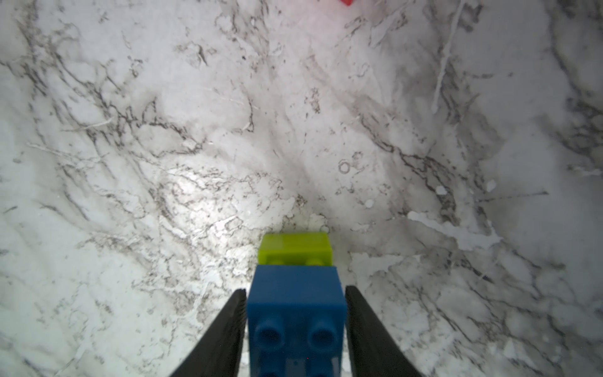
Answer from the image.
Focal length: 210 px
Q1. depth from camera for the blue brick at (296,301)
Options: 45mm | 30mm | 68mm
A1. 68mm

Q2. Find the gripper displacement, left-right and up-down in the camera view, that aligns it with the blue brick.
Options: right: 0mm, then down: 25mm | right: 0mm, then up: 25mm
A2. right: 0mm, then up: 25mm

